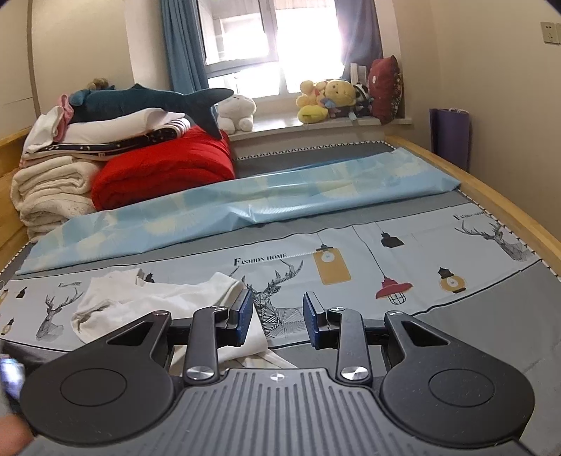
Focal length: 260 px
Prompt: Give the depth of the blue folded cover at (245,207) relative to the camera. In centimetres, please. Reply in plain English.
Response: Depth: 80.1 cm.

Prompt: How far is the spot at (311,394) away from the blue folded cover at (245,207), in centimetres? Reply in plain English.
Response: 76.7 cm or so.

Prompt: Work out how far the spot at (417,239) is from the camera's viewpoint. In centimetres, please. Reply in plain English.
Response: It's 58.1 cm away.

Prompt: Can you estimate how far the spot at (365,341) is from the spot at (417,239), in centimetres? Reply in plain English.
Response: Approximately 60.0 cm.

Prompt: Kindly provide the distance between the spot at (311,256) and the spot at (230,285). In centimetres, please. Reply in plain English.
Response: They're about 19.7 cm apart.

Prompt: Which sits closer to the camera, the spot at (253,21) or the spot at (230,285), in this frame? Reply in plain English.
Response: The spot at (230,285) sits closer.

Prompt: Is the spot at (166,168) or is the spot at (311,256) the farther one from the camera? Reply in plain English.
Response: I'd go with the spot at (166,168).

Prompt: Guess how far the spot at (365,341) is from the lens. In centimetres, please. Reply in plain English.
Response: Close to 7.2 cm.

